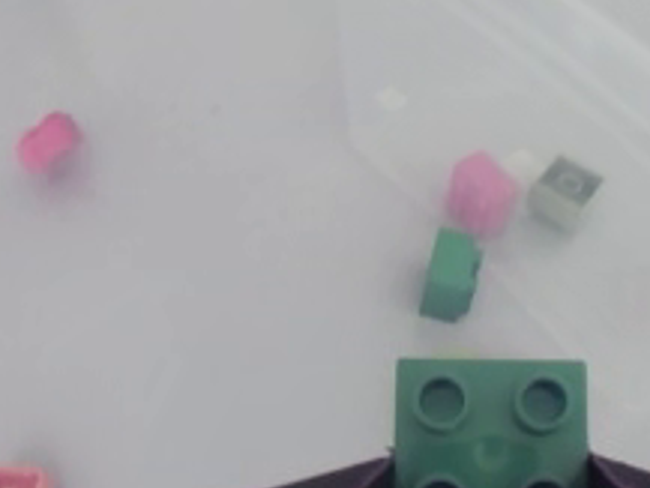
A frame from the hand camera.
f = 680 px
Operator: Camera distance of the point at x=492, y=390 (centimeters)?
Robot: 10.2 centimeters
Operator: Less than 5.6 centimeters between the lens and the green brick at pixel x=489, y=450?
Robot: no
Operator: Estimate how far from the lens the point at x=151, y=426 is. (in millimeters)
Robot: 293 millimeters
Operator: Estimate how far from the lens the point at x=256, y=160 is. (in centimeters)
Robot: 38.9 centimeters
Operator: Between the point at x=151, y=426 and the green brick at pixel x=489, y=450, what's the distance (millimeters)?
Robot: 226 millimeters
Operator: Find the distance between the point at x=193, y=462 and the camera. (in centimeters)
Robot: 28.3 centimeters
